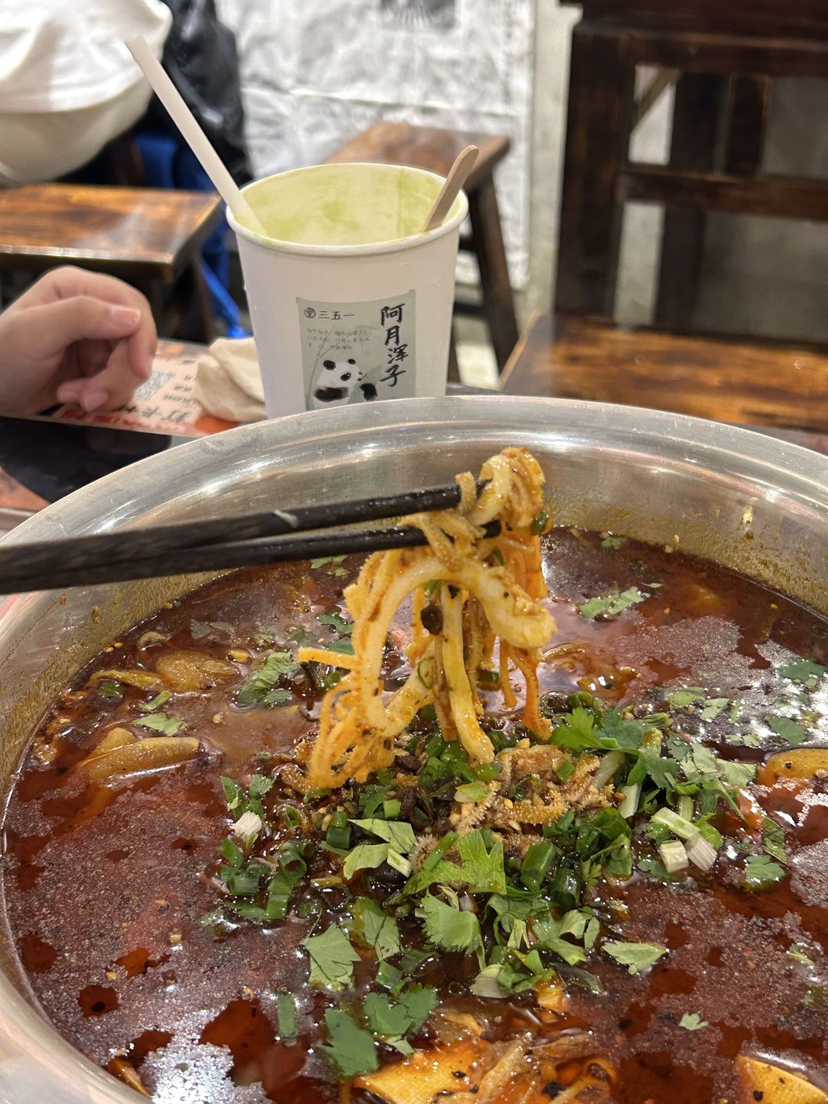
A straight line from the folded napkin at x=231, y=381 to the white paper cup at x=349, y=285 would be 0.120 m long.
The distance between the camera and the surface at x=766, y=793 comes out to 0.582 m.
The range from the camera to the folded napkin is 0.751 m.
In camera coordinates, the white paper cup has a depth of 0.650 m.
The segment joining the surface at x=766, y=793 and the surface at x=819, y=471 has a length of 0.147 m.
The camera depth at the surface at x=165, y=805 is 0.581 m.
